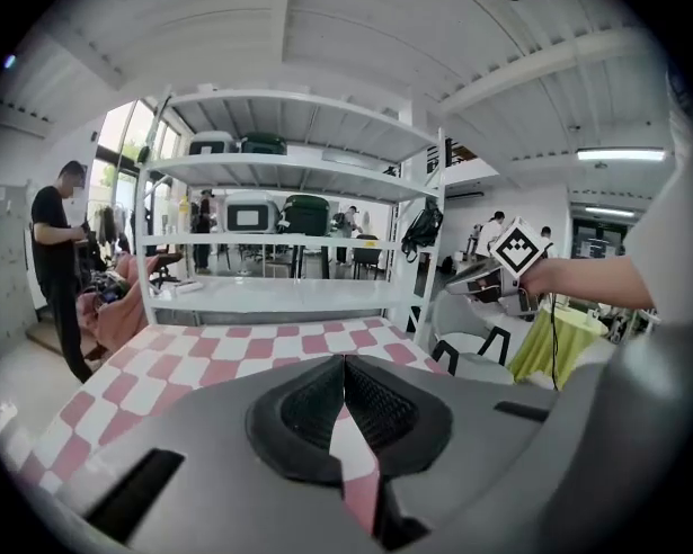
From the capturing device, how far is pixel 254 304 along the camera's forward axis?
89.5 cm

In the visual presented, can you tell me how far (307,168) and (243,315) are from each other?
4.486ft

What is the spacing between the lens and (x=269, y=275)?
2.101 m

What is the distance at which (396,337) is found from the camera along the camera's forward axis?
483 millimetres

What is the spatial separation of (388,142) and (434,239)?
0.862 m

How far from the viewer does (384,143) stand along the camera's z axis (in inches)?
45.42

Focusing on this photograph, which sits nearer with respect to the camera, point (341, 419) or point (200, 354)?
point (341, 419)

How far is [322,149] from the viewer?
1.294m

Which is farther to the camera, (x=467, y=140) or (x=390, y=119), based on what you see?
(x=467, y=140)

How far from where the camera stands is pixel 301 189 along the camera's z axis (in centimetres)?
129.6

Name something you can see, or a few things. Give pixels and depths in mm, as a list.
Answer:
- white shelving rack (298,240): 884 mm
- cloth (206,363): 288 mm

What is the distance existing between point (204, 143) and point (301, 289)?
1194 millimetres

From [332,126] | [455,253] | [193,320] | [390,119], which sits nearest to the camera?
[390,119]

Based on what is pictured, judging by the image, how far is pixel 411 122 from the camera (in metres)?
1.317

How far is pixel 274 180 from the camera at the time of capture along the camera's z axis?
112.5cm

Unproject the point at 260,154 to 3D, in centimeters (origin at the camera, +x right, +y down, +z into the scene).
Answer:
(-43.8, -62.8, 69.8)

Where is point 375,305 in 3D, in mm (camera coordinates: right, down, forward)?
(203, 200, 1163)

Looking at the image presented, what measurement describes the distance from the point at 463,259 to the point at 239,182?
15.920ft
